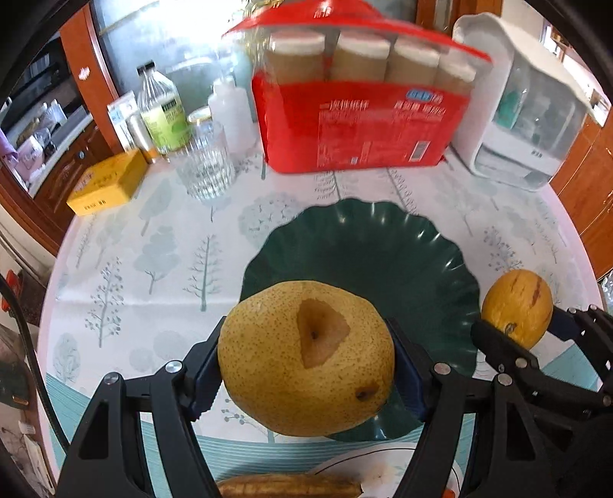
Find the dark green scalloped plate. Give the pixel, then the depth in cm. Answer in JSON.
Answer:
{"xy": [368, 257], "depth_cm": 24.0}

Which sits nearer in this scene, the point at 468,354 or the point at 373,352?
the point at 373,352

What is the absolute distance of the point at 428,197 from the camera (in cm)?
29.1

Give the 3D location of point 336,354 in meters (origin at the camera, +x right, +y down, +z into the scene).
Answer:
(0.011, 0.032, 0.074)

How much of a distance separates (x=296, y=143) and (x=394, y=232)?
6.10 inches

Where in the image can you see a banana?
[291, 487]

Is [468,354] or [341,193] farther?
[341,193]

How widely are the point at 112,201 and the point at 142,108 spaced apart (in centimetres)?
17.0

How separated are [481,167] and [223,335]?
45.3 cm

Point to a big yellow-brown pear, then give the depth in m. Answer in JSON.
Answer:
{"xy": [307, 358], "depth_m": 0.072}

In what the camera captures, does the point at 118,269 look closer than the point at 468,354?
No

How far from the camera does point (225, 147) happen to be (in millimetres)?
280

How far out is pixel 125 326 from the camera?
21.4 centimetres

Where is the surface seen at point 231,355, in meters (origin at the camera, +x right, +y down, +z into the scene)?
(-0.025, 0.033, 0.073)

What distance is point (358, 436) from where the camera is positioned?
0.147 meters

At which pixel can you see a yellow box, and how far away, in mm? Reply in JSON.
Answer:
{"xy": [109, 182], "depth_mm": 281}

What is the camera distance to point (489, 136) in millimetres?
236

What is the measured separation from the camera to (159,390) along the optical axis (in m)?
0.057

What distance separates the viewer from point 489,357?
0.304ft

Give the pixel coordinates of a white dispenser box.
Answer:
(533, 111)

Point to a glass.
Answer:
[207, 165]

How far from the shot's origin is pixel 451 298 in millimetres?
208
